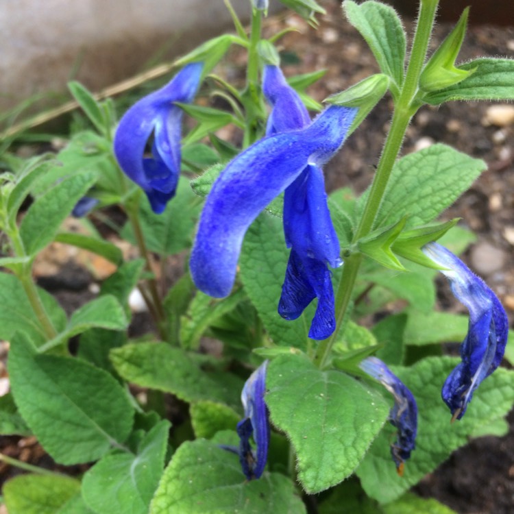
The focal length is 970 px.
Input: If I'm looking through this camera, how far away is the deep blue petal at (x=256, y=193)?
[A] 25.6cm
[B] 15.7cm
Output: [B] 15.7cm
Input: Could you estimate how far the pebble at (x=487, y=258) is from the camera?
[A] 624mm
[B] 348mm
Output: [B] 348mm
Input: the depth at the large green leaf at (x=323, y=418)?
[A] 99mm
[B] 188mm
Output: [B] 188mm
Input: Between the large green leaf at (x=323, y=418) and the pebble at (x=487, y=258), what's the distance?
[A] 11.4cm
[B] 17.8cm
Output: [B] 17.8cm
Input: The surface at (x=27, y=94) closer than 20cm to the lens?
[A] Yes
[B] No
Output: [B] No
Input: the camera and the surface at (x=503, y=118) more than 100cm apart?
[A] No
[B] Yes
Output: [A] No
